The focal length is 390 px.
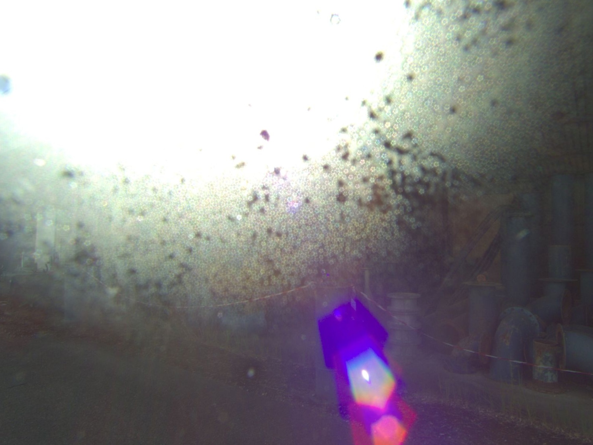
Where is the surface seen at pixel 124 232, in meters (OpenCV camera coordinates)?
(-4.96, 0.29, 11.45)

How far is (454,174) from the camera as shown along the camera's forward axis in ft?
53.2

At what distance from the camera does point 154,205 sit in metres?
11.4

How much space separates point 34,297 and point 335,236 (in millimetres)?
12447

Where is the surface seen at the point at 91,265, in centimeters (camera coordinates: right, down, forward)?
(-449, 90, 868)

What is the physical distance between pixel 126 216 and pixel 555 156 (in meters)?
13.7

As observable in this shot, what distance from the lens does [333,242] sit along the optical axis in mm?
17941

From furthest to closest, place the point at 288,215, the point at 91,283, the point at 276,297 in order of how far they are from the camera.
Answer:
the point at 288,215 → the point at 91,283 → the point at 276,297

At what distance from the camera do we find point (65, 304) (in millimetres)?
7153

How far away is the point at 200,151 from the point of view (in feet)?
52.8

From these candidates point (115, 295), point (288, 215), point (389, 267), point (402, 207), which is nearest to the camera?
point (115, 295)

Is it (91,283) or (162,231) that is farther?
(162,231)

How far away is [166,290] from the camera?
8254 mm

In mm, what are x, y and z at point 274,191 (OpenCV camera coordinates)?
(-1271, -1722, 22833)

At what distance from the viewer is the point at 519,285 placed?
18.6 ft

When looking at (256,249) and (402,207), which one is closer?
(256,249)

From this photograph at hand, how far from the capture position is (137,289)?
25.0 ft

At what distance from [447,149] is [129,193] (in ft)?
34.0

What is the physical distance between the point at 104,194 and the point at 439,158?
11571mm

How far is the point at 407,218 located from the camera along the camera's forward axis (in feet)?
62.2

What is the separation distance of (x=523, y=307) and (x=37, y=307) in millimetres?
8694

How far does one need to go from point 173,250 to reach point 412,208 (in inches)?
510

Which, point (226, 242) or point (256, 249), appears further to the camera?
point (256, 249)
